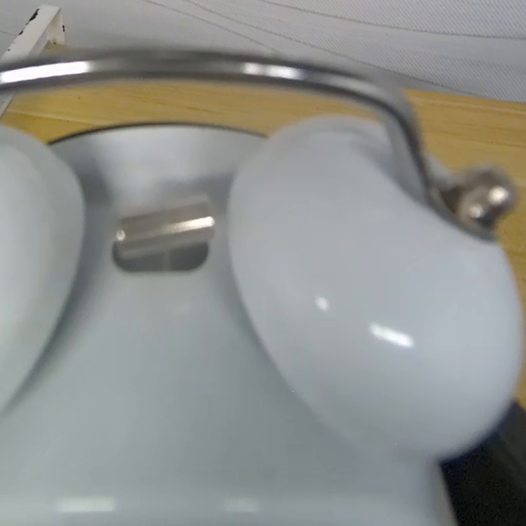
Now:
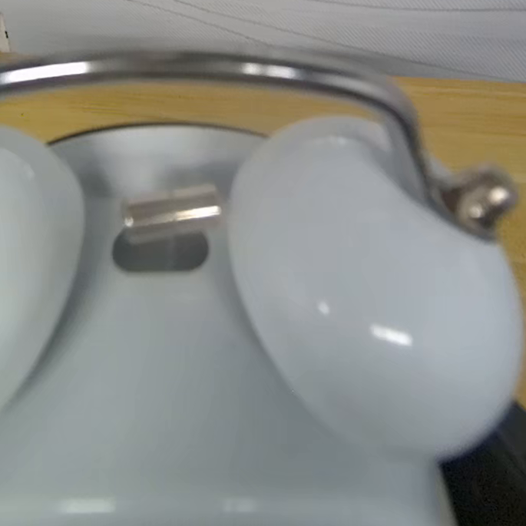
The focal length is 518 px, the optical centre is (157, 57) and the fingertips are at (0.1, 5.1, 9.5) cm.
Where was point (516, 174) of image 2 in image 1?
[513, 176]
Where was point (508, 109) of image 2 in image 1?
[502, 123]
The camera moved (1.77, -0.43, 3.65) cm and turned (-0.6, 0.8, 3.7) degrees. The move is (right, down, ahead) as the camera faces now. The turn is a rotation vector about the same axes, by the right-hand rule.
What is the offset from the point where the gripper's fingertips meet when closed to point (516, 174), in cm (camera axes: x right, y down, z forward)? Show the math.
In image 1: (513, 176)
Lens distortion: small
Corrected for the turn = (513, 176) rotated by (0.6, -0.8, -3.7) degrees = (508, 147)
Parallax in y = 147 - 174 = -27 px
Pixels from centre = 147 - 57 = 90 px
Depth = (focal length · move down - pixels from centre · move ahead) / parallax = (518 · (-0.43) - 90 · 3.65) / (-27) = (-222.74 - 328.5) / (-27) = -551.24 / (-27) = 20.4 cm
Right of the camera ≈ 14.1 cm
Down from the camera ≈ 4.3 cm
From the fingertips = (right, down, depth) - fingertips = (14.1, 4.3, 20.4) - (0.1, 5.1, 9.5) = (14.0, -0.8, 10.9) cm
Between the fingers? no
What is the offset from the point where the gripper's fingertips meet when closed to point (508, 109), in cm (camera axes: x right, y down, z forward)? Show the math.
In image 1: (502, 123)
Lens distortion: small, but non-square pixels can throw off triangulation
Depth by eye ≈ 22.6 cm
Right of the camera ≈ 15.3 cm
Down from the camera ≈ 2.1 cm
From the fingertips = (right, down, depth) - fingertips = (15.3, 2.1, 22.6) - (0.1, 5.1, 9.5) = (15.2, -3.0, 13.1) cm
Between the fingers? no
